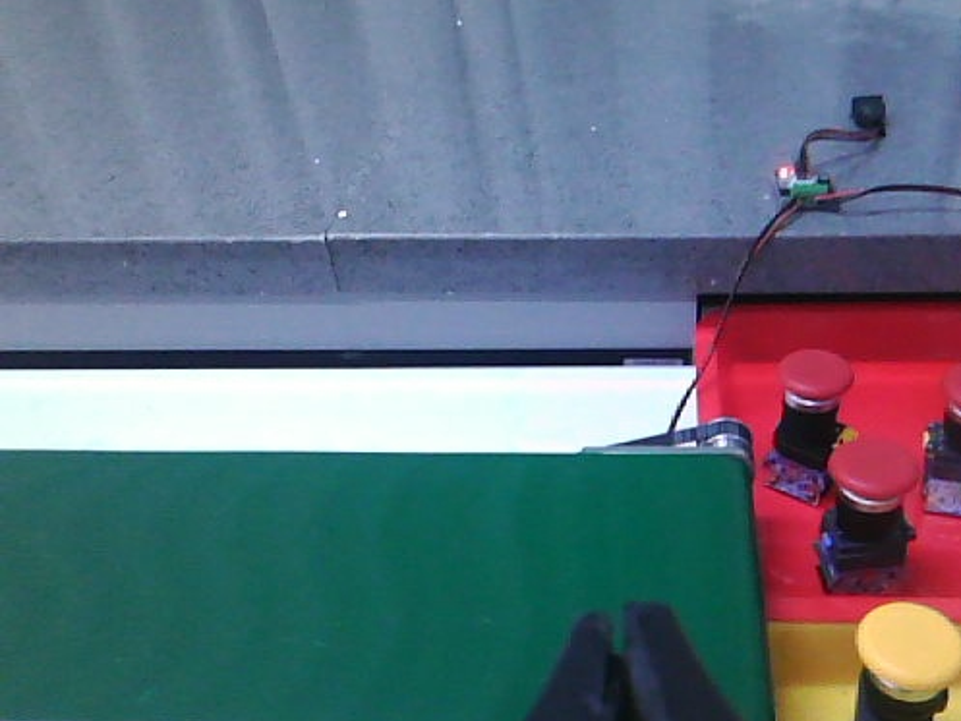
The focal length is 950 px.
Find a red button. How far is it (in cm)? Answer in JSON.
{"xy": [815, 374], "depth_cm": 46.8}
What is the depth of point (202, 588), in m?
0.380
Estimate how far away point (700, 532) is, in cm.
39.6
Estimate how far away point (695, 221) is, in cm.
56.5
